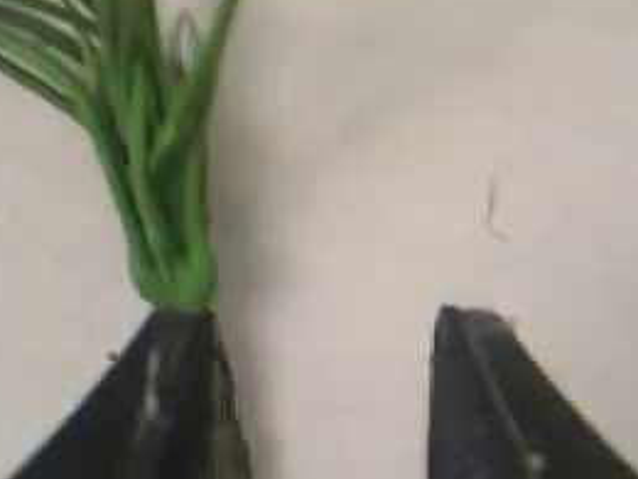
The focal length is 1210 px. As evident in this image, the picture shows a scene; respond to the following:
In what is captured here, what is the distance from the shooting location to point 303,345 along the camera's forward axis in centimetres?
24.5

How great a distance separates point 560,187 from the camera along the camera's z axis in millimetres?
254

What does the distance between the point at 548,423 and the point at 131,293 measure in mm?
149

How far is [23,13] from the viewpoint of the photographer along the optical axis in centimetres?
21.7

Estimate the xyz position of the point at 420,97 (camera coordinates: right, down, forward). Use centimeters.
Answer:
(2.1, -2.9, 24.5)

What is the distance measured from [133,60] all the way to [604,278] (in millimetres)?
110

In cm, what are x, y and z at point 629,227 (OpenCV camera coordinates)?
(6.6, -0.3, 25.8)

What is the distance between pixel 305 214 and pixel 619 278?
0.070m

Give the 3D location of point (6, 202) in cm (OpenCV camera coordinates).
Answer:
(-5.8, -0.7, 22.7)

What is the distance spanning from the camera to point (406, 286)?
0.249 metres

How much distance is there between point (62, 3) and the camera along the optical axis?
0.219m

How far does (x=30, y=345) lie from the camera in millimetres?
233

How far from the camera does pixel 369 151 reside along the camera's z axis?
0.243 meters

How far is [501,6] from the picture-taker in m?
0.246

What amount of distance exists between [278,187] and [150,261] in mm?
30

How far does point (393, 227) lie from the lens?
0.809 ft

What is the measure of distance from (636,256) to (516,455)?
0.178 meters

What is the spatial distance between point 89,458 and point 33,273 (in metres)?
0.145
